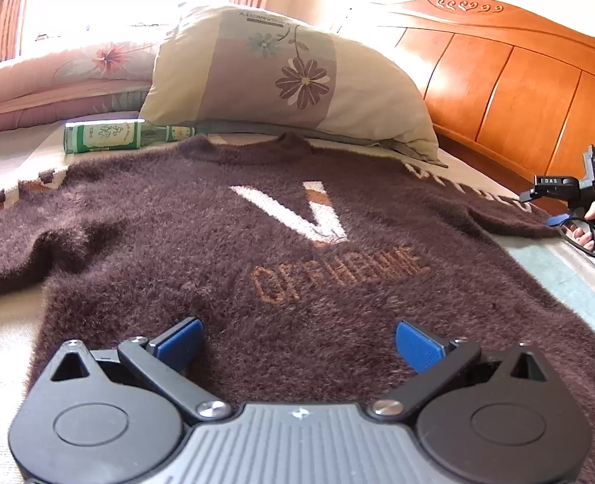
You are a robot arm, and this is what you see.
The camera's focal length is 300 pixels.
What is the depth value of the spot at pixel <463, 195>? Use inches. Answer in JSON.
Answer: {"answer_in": 17.9}
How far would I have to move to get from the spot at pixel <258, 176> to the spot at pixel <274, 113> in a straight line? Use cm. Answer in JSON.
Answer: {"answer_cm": 24.9}
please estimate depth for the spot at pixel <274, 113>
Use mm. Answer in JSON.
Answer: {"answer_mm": 525}
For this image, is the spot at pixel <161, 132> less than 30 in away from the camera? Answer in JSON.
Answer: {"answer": true}
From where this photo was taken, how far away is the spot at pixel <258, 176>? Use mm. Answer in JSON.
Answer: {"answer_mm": 340}
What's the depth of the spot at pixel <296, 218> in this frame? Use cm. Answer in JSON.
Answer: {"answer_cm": 27.5}
